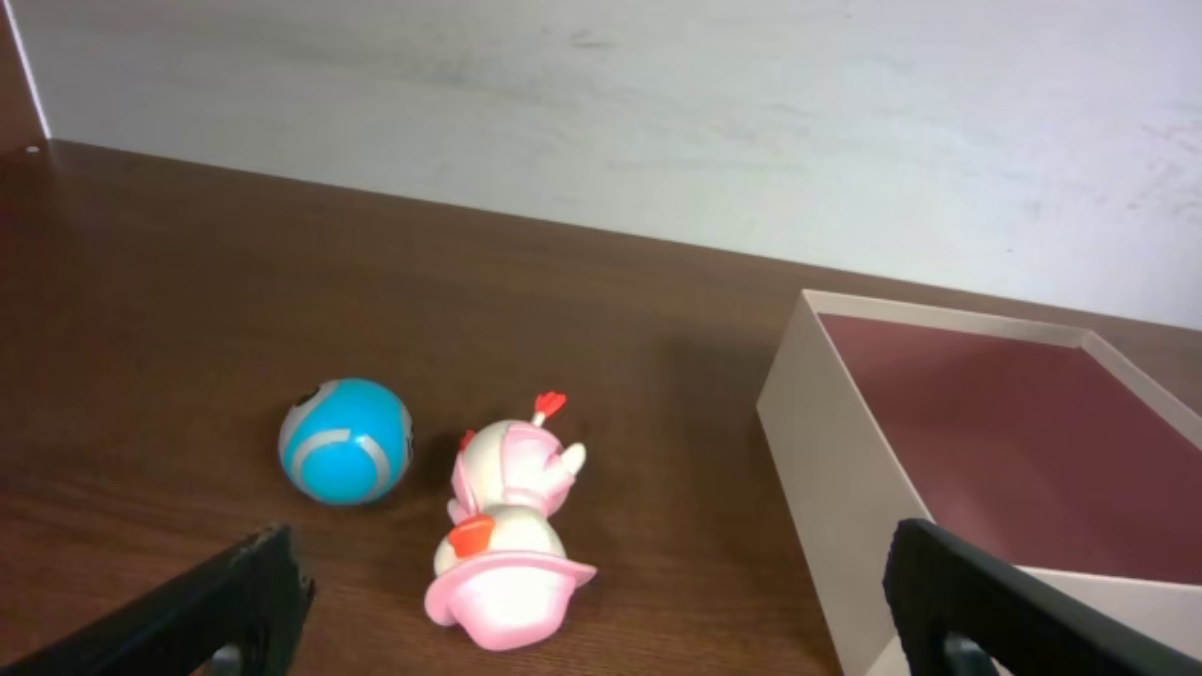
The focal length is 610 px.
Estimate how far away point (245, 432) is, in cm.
32.5
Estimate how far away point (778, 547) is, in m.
0.318
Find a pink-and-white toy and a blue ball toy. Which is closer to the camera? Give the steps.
Pink-and-white toy: at (508, 581), depth: about 22.7 cm
Blue ball toy: at (348, 425), depth: about 26.6 cm
Depths: 22.7 < 26.6
Closer to the camera: pink-and-white toy
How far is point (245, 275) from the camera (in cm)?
45.1
